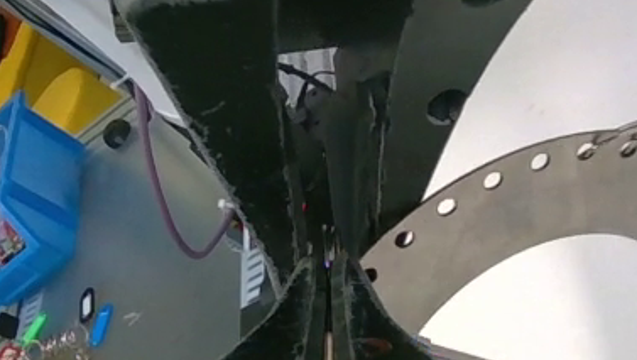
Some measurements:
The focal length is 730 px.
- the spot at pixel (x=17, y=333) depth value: 87.8 centimetres
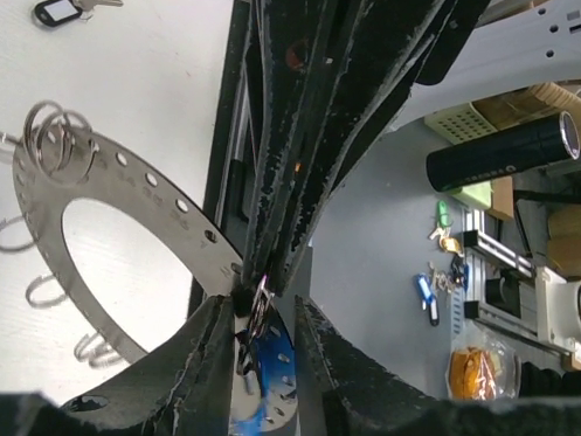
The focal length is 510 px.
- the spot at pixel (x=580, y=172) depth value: 365.0 centimetres
